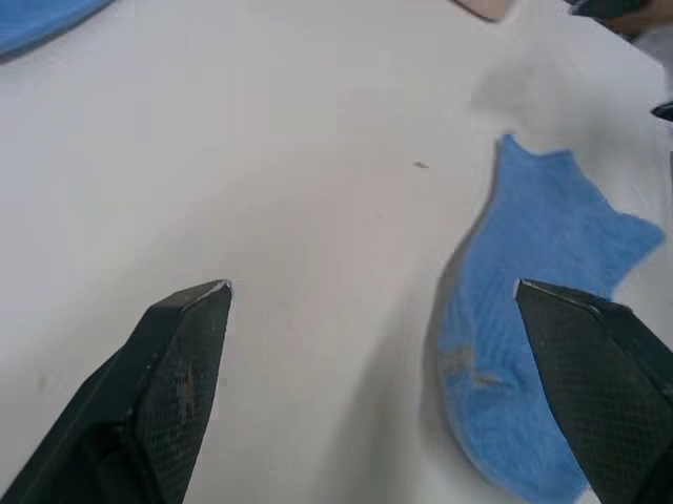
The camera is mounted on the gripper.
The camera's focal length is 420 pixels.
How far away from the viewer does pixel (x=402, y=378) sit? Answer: Approximately 138 mm.
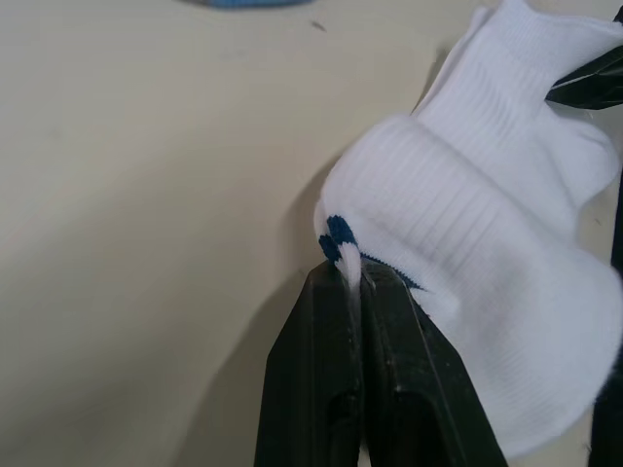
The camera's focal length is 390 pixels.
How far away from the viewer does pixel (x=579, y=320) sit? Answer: Approximately 96 mm.
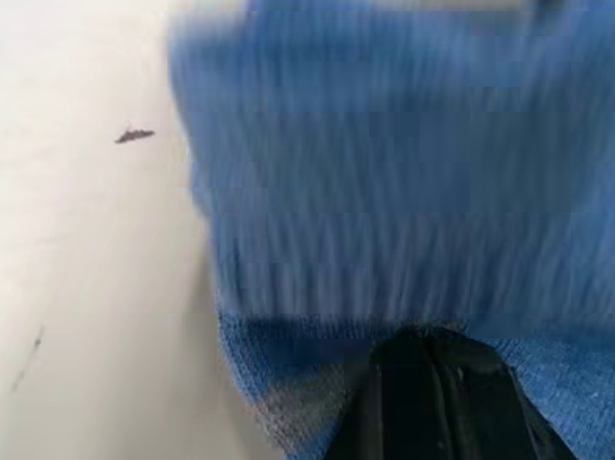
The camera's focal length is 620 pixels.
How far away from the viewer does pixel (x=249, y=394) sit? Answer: Approximately 93 mm.
